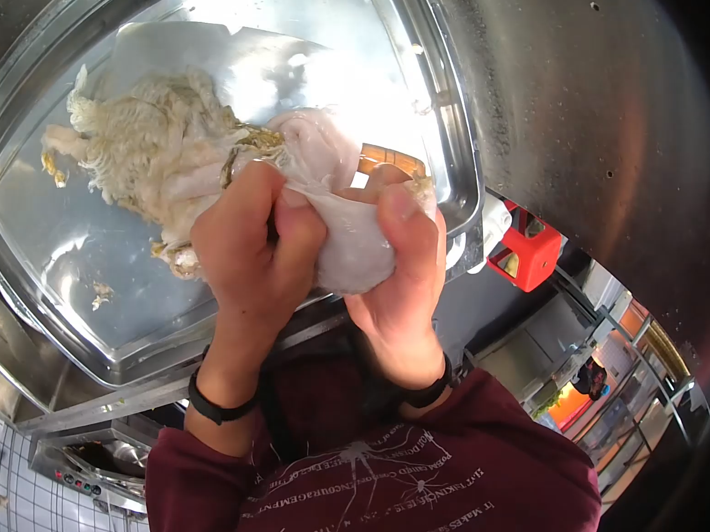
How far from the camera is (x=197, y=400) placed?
8.01 inches

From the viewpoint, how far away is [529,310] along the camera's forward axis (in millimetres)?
2320

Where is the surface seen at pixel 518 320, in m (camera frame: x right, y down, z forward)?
(1.563, 0.510, 2.304)

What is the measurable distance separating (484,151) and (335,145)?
0.677 ft

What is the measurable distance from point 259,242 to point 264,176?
3.0 centimetres

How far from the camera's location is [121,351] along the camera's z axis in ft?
0.923

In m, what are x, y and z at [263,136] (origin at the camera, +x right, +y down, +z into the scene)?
(-0.071, -0.105, 0.202)

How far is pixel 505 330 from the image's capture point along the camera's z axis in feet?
7.642

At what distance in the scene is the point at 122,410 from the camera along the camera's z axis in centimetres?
35.7

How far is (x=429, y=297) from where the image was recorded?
14.6 centimetres

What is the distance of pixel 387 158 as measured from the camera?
0.262m

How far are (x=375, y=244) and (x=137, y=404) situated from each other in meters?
0.543

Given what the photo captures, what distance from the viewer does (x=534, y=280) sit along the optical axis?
1.299 m

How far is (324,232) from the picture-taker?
13.3cm

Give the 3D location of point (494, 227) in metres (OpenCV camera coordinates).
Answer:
(0.596, -0.158, 1.082)
